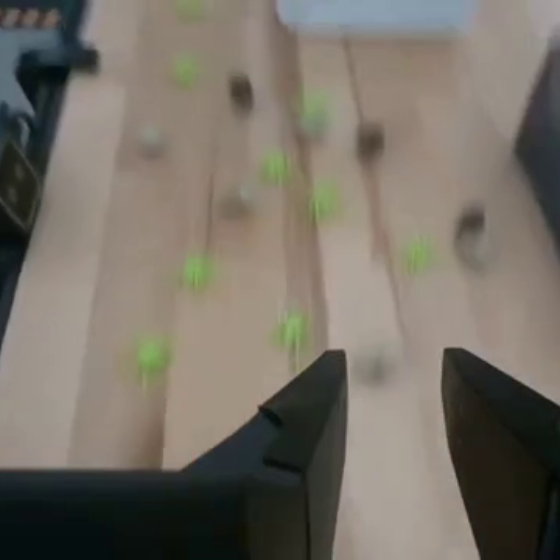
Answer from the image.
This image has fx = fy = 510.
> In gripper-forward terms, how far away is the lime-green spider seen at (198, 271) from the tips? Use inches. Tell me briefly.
The lime-green spider seen at (198, 271) is 8.1 inches ahead.
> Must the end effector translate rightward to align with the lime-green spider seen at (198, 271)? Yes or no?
No
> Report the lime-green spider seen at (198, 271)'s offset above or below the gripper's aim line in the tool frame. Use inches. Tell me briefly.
Shift 2.0 inches down.
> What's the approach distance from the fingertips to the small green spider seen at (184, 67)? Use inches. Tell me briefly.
I'd say 14.2 inches.
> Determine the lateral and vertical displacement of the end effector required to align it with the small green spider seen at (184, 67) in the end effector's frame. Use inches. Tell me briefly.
Move 5.6 inches left and 3.0 inches up.
